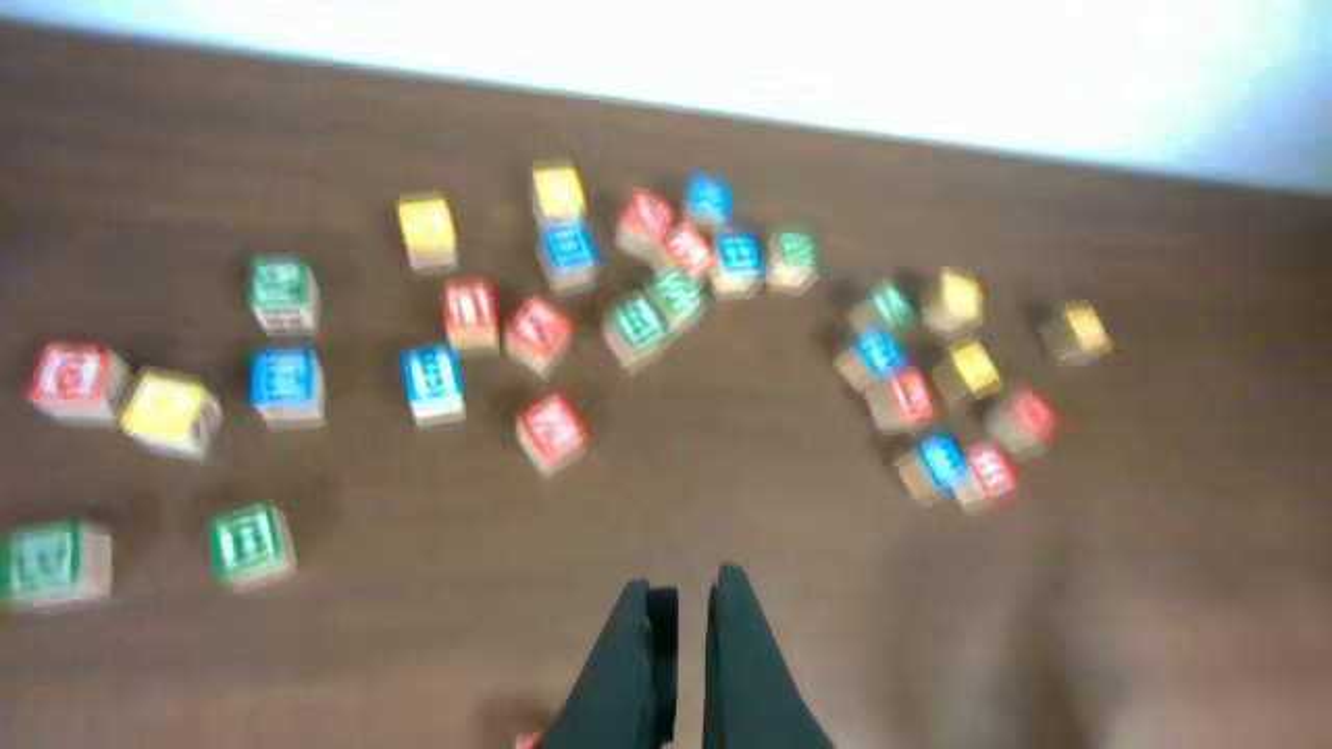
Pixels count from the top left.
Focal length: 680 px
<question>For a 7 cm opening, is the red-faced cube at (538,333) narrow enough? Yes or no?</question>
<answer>yes</answer>
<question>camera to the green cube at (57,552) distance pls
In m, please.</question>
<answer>0.319 m</answer>
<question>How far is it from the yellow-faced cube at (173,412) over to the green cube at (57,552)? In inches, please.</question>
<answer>3.1 in</answer>
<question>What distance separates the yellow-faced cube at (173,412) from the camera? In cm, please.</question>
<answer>35.5 cm</answer>
